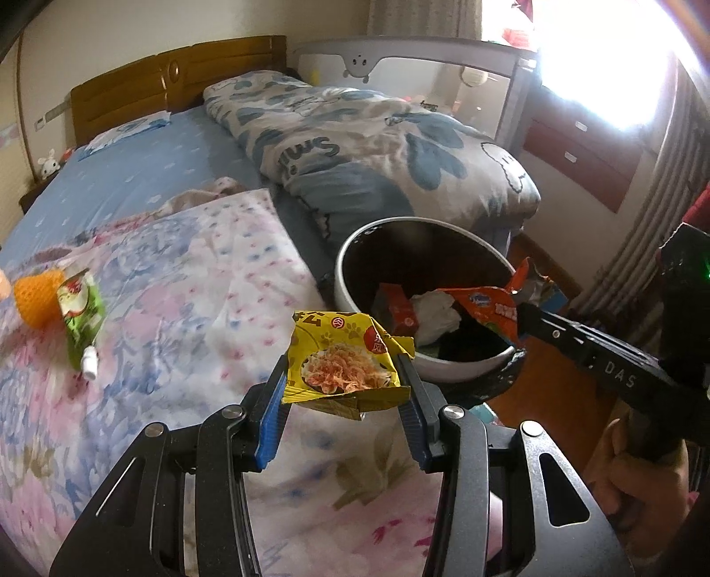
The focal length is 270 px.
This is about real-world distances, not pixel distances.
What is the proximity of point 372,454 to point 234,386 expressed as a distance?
10.8 cm

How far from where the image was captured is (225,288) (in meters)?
0.25

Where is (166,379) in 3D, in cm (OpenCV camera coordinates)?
(-14.0, 7.0, 17.8)

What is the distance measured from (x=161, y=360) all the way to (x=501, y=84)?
101.0 cm

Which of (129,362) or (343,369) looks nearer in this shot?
(343,369)

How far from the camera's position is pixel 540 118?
96.5 cm

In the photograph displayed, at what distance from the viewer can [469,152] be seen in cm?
45.2

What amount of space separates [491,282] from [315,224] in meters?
0.29

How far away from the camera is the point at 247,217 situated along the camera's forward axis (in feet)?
1.11

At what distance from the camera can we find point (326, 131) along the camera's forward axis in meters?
0.44

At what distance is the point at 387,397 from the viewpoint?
92 millimetres

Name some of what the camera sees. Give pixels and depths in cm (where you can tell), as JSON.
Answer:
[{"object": "green spouted pouch", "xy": [80, 320]}, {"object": "orange cup", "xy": [35, 302]}, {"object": "folded grey-blue duvet", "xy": [355, 133], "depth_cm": 43.9}, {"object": "yellow snack wrapper", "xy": [344, 360], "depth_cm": 10.5}, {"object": "white trash bin", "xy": [344, 284]}]

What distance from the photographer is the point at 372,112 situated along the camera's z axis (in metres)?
0.64

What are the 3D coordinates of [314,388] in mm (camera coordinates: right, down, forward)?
(-10, 36, 97)

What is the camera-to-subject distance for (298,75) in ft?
5.21

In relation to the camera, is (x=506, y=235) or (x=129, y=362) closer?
(x=129, y=362)

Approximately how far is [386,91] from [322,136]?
2.811ft

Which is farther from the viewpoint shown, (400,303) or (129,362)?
(400,303)
